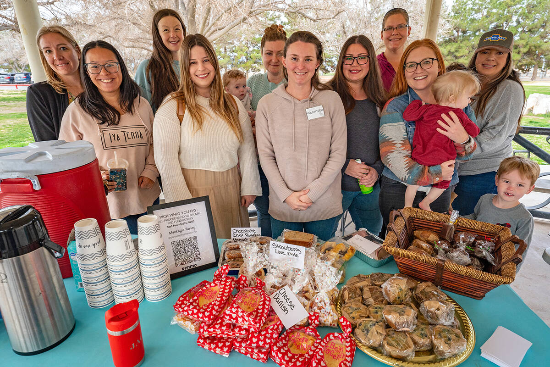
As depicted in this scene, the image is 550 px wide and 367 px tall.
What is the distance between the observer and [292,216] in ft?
6.11

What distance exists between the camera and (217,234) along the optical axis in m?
1.94

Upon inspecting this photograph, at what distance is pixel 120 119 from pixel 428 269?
72.5 inches

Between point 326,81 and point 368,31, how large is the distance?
5.51 m

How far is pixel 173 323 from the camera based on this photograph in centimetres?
102

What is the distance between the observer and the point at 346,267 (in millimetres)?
1322

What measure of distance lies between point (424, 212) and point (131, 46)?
641cm

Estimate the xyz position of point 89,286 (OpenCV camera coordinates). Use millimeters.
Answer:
(-659, 367, 1065)

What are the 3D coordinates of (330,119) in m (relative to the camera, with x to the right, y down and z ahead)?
(0.33, -0.38, 1.80)

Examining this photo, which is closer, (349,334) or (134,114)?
(349,334)

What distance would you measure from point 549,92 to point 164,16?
10.1 m

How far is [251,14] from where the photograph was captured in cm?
617

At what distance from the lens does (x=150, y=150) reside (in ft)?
6.44

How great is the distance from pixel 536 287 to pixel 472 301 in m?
2.20

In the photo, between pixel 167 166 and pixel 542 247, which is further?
pixel 542 247

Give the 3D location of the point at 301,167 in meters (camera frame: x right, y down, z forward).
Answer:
(0.16, -0.10, 1.78)

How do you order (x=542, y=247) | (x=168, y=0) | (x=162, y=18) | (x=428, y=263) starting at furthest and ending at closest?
1. (x=168, y=0)
2. (x=542, y=247)
3. (x=162, y=18)
4. (x=428, y=263)

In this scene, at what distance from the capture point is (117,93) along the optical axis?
6.18 feet

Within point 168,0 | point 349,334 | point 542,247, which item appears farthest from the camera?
point 168,0

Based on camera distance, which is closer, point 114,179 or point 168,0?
point 114,179

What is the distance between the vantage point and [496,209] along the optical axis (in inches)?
75.0

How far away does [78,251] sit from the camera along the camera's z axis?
3.32 feet

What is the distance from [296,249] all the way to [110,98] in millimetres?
1535
